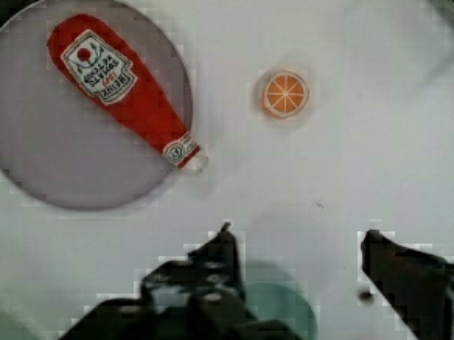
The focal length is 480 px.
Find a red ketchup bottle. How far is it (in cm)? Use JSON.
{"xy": [120, 86], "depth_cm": 52.1}
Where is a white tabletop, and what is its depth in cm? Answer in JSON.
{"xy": [353, 162], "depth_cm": 57.5}
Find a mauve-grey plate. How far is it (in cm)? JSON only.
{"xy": [36, 162], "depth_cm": 54.6}
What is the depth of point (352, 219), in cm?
57.3
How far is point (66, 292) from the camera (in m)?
0.563
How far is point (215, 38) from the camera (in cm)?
55.8
